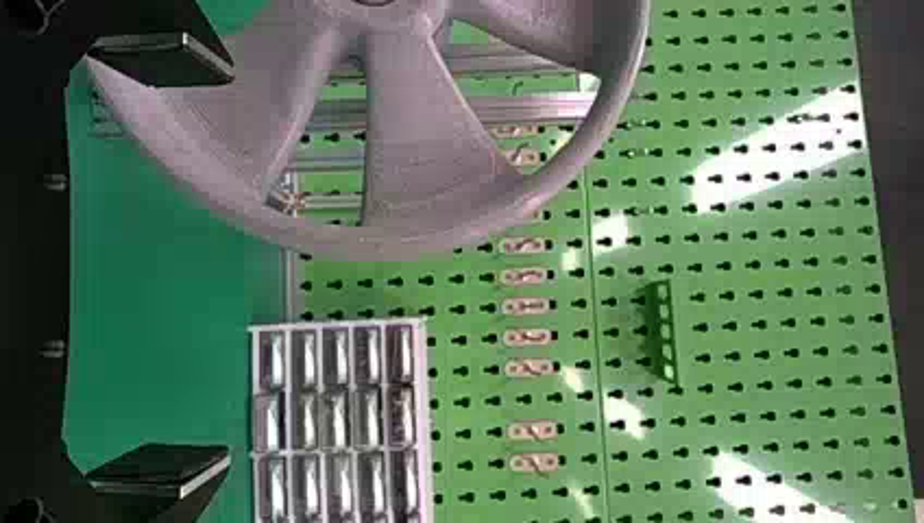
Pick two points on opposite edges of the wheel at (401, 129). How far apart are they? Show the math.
Real span ≈ 22.9 cm
Opposite edges: (127, 129), (611, 129)
Span in the image = 611 - 127 = 484 px
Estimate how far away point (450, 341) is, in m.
0.76
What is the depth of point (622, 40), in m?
0.25
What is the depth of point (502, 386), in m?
0.76
